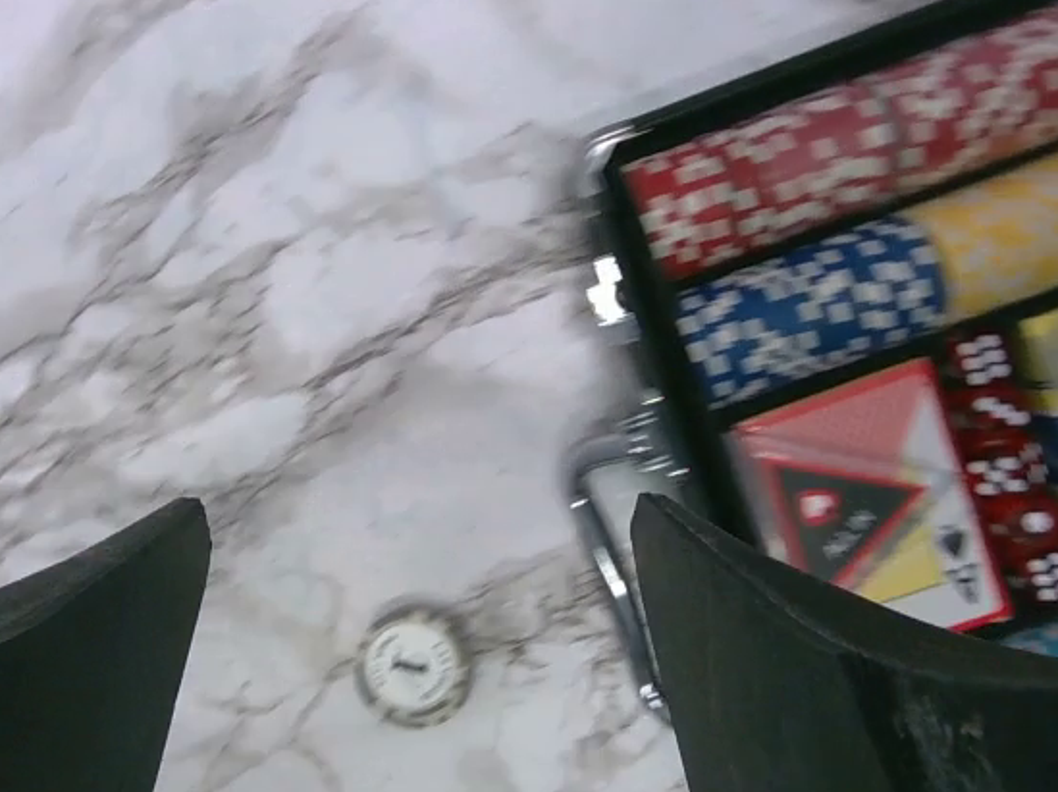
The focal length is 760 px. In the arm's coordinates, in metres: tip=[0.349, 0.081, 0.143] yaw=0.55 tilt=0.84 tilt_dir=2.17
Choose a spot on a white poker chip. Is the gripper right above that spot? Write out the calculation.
White poker chip: pixel (413, 661)
Where the gripper would land: (451, 457)
Gap right in the image ≈ -0.014 m
Gap up in the image ≈ -0.075 m
Image right, in the arm's axes = (cos(yaw), sin(yaw)) = (cos(0.55), sin(0.55)) = (0.853, 0.523)
Image up, in the arm's axes = (-sin(yaw), cos(yaw)) = (-0.523, 0.853)
Move = gap right × image right + gap up × image up = -0.014 × (0.853, 0.523) + (-0.075) × (-0.523, 0.853) = (0.027, -0.071) m
New position = tip + move = (0.349, 0.081) + (0.027, -0.071) = (0.376, 0.010) m
Length of the move = √(0.027² + (-0.071)²) = 0.076 m
Lined up (within 0.02 m)? 0.076 ≥ 0.02, so no
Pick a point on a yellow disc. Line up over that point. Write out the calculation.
Yellow disc: pixel (995, 232)
Where the gripper would land: (451, 457)
Gap right in the image ≈ 0.162 m
Gap up in the image ≈ 0.069 m
Image right, in the arm's axes = (cos(yaw), sin(yaw)) = (cos(0.55), sin(0.55)) = (0.853, 0.523)
Image up, in the arm's axes = (-sin(yaw), cos(yaw)) = (-0.523, 0.853)
Move = gap right × image right + gap up × image up = 0.162 × (0.853, 0.523) + 0.069 × (-0.523, 0.853) = (0.102, 0.144) m
New position = tip + move = (0.349, 0.081) + (0.102, 0.144) = (0.451, 0.225) m
Length of the move = √(0.102² + 0.144²) = 0.176 m
Lined up to begin with (within 0.02 m)? 0.176 ≥ 0.02, so no
